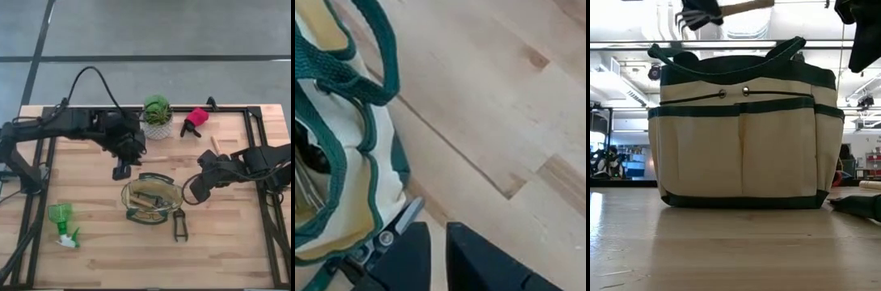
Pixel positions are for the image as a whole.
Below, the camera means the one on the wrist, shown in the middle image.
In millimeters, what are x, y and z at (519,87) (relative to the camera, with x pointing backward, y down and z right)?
(-290, -39, 53)

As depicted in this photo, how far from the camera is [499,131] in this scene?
28.7 centimetres

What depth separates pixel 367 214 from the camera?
0.187 metres

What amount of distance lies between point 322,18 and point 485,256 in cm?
15.7

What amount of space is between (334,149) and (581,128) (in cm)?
17.5

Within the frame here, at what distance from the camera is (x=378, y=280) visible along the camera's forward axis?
0.232 feet

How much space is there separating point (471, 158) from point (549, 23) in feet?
0.349

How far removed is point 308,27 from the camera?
0.635ft

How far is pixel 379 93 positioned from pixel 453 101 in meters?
0.113

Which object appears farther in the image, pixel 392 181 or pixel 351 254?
pixel 351 254

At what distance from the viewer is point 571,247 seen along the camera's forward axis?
0.869ft

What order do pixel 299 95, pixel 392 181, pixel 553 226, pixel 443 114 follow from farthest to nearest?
pixel 443 114, pixel 553 226, pixel 392 181, pixel 299 95

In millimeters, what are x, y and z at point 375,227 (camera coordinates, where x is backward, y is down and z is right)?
(-193, 39, -32)

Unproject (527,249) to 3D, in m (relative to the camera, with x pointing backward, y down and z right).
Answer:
(-0.270, 0.068, 0.056)

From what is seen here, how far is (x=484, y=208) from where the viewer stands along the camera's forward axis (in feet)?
0.916

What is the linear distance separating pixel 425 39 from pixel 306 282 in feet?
0.659

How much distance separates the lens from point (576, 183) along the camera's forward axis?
272 millimetres

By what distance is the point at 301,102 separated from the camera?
0.162m

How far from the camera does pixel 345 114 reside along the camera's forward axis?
7.07 inches

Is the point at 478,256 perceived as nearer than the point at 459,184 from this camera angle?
Yes

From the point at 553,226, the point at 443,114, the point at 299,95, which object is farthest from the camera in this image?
the point at 443,114

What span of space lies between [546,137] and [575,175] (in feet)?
0.101

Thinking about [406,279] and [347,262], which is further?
[347,262]
